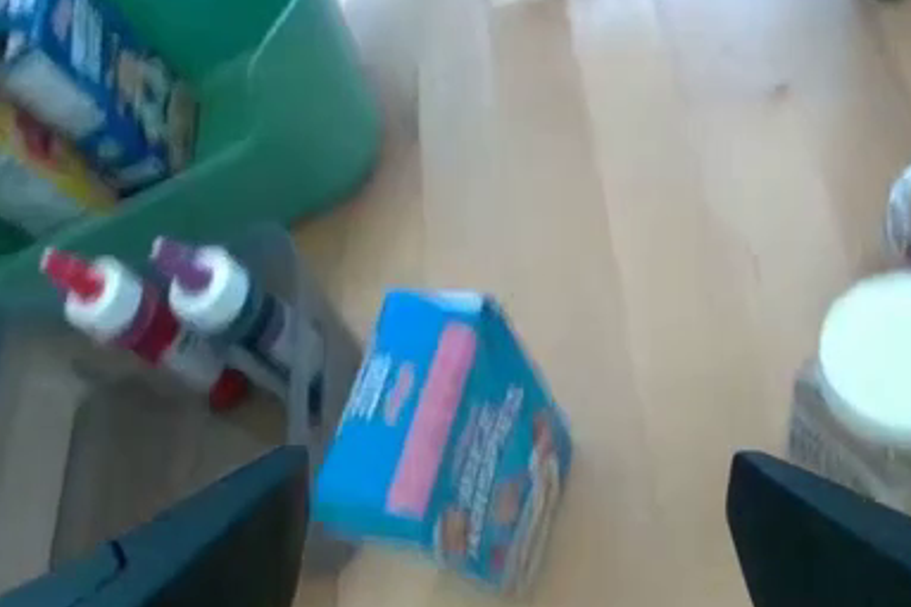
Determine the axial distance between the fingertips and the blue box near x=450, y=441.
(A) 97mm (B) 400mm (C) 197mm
A
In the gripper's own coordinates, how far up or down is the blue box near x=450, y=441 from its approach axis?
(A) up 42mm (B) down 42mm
B
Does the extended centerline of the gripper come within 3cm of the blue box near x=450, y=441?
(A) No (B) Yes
A
